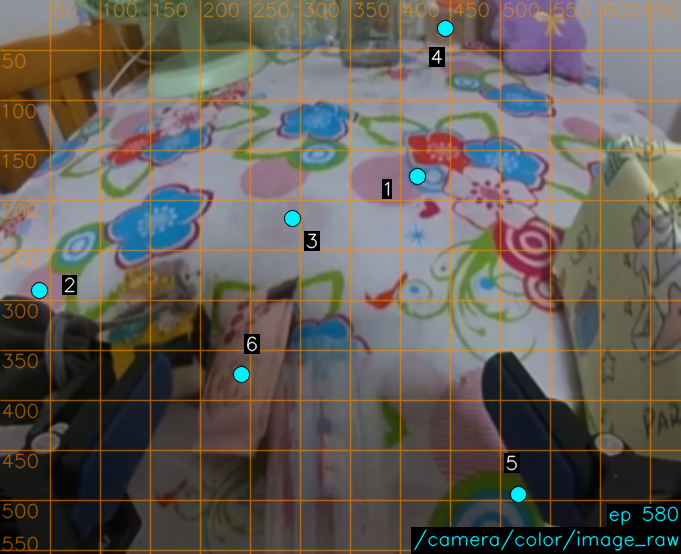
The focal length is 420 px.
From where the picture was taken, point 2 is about 24.1 centimetres away.
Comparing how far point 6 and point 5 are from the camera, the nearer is point 5.
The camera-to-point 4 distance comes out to 47.6 centimetres.
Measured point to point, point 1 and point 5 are 22.5 centimetres apart.
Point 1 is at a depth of 29.8 centimetres.
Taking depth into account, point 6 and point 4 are 51.2 centimetres apart.
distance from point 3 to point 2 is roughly 19.0 centimetres
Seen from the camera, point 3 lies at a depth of 27.4 centimetres.
